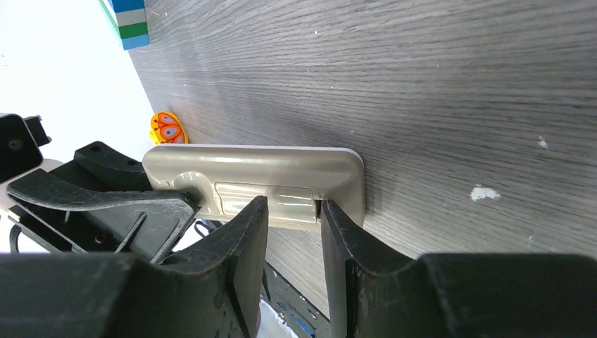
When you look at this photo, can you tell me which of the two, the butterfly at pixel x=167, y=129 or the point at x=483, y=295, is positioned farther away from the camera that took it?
The butterfly at pixel x=167, y=129, by depth.
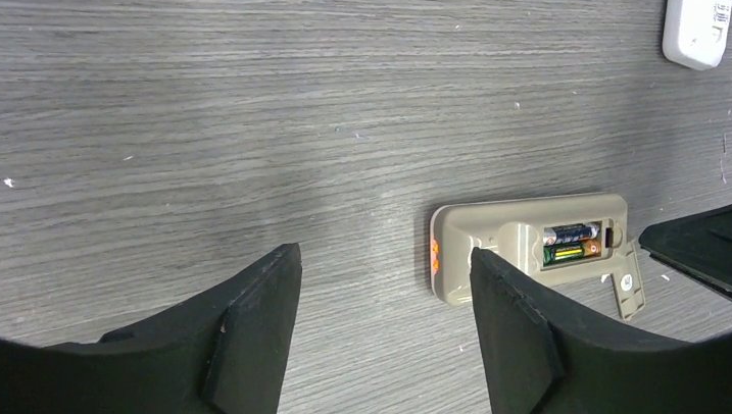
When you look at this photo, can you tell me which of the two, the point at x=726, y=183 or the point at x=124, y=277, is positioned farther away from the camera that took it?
The point at x=726, y=183, by depth.
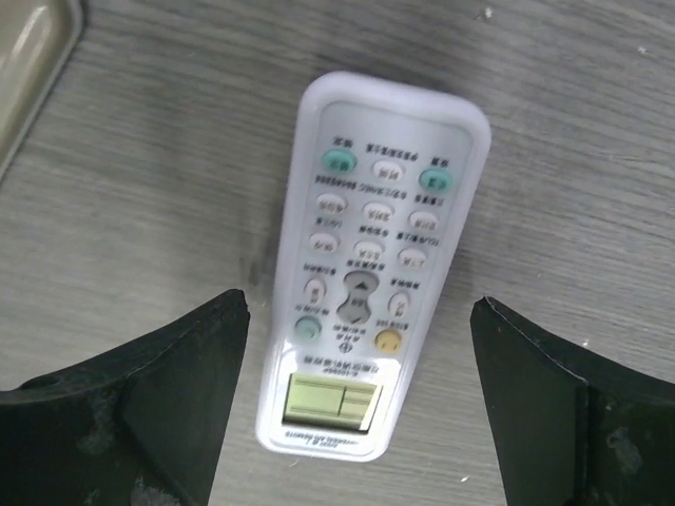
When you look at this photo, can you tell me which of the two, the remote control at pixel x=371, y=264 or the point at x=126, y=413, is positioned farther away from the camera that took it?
The remote control at pixel x=371, y=264, by depth.
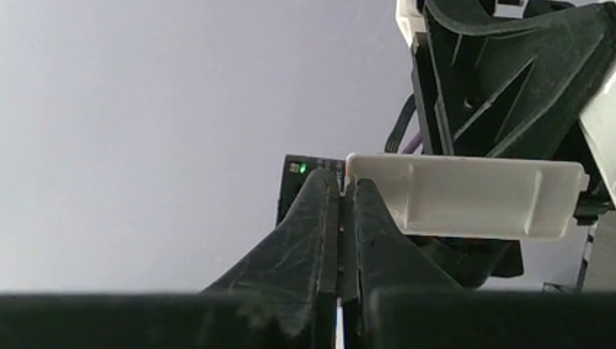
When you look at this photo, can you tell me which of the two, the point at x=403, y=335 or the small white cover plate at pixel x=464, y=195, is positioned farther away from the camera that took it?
The small white cover plate at pixel x=464, y=195, by depth.
